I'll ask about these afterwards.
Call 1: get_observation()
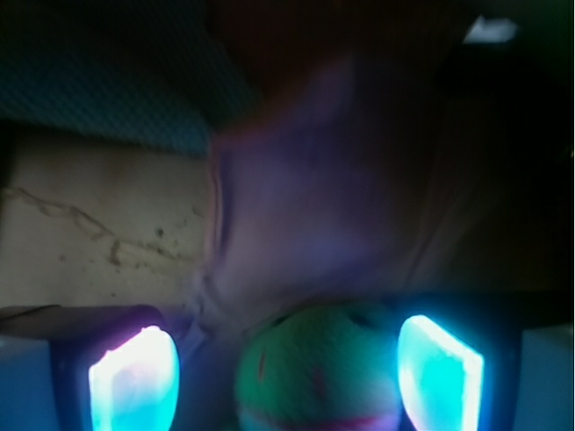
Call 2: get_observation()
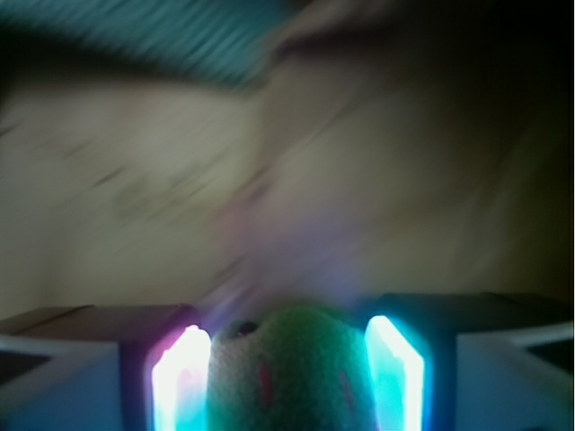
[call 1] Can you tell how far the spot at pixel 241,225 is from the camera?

Somewhere near 0.105 m.

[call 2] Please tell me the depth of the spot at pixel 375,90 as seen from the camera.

Maybe 0.093 m.

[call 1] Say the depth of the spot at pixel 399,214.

I'd estimate 0.101 m.

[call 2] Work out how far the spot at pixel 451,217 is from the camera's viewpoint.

Approximately 0.093 m.

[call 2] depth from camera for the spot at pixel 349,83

The camera is 0.093 m from the spot at pixel 349,83.

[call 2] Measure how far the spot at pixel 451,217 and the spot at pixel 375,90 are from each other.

Somewhere around 0.047 m.

